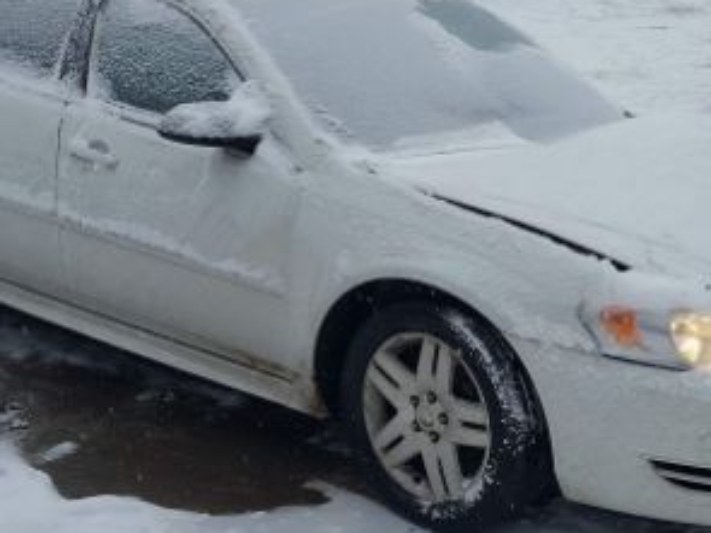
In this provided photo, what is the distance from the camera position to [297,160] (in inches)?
145

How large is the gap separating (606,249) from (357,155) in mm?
846

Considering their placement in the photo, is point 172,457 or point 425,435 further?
point 172,457

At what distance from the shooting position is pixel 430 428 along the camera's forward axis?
135 inches

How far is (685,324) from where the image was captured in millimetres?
3006

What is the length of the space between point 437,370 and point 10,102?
82.3 inches

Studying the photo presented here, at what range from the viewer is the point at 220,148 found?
151 inches

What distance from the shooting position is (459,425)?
336 centimetres

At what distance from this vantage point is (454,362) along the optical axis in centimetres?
334

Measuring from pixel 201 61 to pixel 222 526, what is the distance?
148cm

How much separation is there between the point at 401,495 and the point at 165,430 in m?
1.09

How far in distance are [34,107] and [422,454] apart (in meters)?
2.00

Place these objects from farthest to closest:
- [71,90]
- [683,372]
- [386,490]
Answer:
[71,90] > [386,490] > [683,372]

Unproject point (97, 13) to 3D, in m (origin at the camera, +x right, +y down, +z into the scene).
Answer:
(-0.90, -0.89, 4.41)

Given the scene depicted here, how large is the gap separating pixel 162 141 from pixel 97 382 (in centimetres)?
113

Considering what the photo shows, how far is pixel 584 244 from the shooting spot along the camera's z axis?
3178mm

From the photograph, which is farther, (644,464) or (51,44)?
(51,44)

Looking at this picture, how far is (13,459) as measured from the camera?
4023 mm

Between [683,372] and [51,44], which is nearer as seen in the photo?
[683,372]

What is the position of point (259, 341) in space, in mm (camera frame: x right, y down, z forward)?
(-293, 230, 3830)

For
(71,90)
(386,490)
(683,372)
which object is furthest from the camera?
(71,90)

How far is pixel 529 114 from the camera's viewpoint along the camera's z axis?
4208 mm

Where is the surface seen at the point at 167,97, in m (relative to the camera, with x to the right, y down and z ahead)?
(-0.61, -0.55, 4.08)
